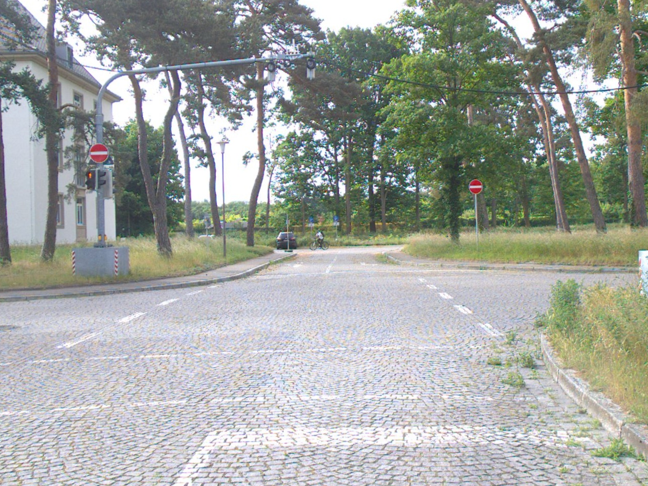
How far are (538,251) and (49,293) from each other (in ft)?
59.3

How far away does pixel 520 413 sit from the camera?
6.86 meters

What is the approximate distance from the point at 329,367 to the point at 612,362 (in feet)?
10.4

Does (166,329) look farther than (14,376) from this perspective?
Yes

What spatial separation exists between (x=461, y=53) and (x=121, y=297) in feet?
72.5

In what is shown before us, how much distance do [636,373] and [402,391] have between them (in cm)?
211

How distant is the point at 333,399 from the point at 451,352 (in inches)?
113

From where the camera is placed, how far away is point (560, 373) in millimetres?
8242

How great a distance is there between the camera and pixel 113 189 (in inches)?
1060

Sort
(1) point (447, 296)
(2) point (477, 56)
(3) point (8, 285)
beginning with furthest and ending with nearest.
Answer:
(2) point (477, 56) → (3) point (8, 285) → (1) point (447, 296)

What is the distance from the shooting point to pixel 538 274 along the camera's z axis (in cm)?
2512

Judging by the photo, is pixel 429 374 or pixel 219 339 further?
pixel 219 339

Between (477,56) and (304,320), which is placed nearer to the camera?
(304,320)

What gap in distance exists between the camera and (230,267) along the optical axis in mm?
35384

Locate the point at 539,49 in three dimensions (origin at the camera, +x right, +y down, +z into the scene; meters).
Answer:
(10.24, -8.73, 38.15)

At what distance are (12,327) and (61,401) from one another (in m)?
7.21

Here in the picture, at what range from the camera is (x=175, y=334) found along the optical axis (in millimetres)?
12681

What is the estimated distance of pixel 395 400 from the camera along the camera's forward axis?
7.29 m

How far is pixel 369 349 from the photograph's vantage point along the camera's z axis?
10330mm

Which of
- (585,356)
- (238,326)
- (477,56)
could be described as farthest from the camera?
(477,56)

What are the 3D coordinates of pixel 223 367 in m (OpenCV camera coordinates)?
(-1.13, 1.34, 9.37)

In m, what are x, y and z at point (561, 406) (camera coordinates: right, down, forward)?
(2.09, 1.37, 7.13)

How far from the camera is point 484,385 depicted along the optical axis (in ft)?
26.2
